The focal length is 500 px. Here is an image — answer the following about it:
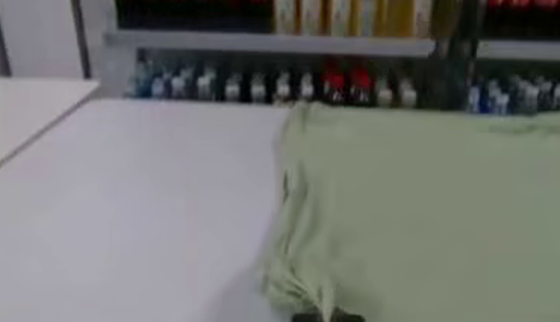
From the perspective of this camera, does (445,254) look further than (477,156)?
No

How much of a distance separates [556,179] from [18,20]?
2000mm

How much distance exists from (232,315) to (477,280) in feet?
0.52

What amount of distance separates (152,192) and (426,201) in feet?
0.77

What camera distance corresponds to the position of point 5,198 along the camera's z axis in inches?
16.78

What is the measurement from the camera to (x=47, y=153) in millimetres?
510

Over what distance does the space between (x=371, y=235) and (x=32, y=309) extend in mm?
228

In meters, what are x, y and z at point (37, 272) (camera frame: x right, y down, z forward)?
(-0.162, 0.075, 0.333)

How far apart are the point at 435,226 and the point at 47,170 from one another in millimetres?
357

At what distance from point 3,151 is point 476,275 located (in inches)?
17.94

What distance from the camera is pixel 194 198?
0.43 metres

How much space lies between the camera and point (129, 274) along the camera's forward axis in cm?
33.2

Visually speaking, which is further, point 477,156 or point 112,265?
point 477,156

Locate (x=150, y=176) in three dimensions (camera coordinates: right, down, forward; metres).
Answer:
(-0.120, 0.015, 0.468)

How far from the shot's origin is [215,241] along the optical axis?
14.60 inches

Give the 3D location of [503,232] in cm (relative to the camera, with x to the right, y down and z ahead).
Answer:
(16.8, 5.3, 36.3)

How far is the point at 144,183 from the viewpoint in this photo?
0.46 meters

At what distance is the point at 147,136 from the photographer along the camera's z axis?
0.55m

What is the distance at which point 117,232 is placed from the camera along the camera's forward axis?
38.0 cm

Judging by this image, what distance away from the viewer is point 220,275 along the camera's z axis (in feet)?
1.09
